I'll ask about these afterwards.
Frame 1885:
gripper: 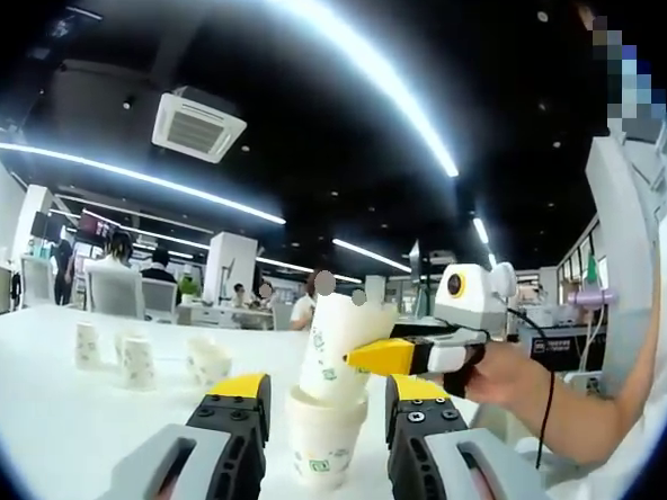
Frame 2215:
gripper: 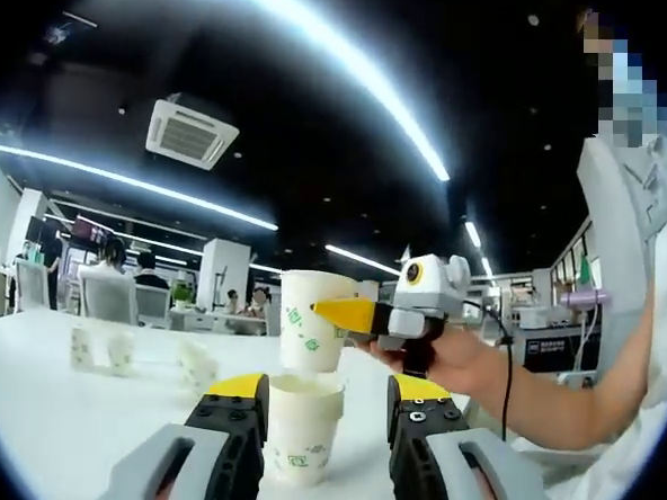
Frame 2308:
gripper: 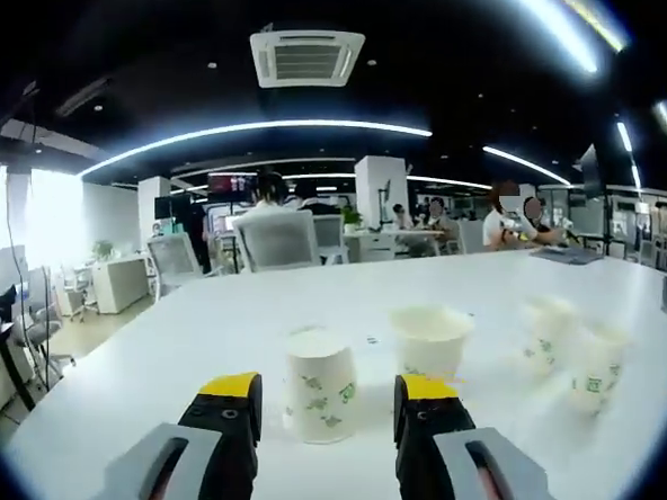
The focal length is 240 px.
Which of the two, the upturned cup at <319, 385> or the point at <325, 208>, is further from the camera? the point at <325, 208>
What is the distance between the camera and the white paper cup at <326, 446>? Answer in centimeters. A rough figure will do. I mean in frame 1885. 14 centimeters
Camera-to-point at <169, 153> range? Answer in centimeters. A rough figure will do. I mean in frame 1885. 249 centimeters
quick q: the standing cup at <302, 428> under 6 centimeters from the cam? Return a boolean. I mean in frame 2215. false
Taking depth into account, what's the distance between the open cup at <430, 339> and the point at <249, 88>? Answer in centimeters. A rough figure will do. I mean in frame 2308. 322 centimeters
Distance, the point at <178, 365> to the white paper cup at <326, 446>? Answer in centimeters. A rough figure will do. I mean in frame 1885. 45 centimeters
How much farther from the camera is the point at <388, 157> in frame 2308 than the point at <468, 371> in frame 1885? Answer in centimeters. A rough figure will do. 464 centimeters
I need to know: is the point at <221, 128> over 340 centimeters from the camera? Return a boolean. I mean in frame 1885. false
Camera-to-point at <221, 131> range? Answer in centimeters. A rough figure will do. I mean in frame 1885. 198 centimeters
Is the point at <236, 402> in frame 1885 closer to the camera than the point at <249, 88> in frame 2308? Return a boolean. true
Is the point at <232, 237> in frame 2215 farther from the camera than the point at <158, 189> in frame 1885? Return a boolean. true
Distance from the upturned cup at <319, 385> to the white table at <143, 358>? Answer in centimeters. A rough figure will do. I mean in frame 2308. 30 centimeters
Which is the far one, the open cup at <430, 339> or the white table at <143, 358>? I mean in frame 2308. the white table
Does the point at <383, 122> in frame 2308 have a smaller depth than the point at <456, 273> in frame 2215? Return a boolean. false
